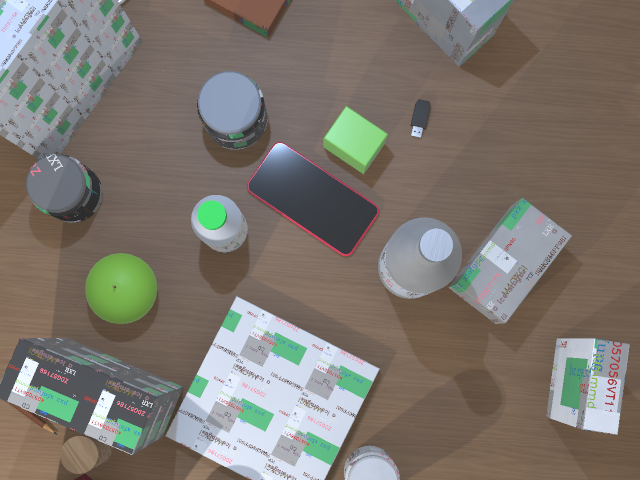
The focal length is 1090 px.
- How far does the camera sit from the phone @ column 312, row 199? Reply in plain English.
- 1.3 meters, roughly.
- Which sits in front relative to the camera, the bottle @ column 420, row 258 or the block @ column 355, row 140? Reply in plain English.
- That would be the bottle.
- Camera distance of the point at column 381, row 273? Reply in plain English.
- Depth: 1.2 meters.
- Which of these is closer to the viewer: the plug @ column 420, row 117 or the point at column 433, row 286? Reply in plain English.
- Looks like the point at column 433, row 286.
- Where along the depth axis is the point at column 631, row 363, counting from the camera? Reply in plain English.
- Approximately 1.3 meters.
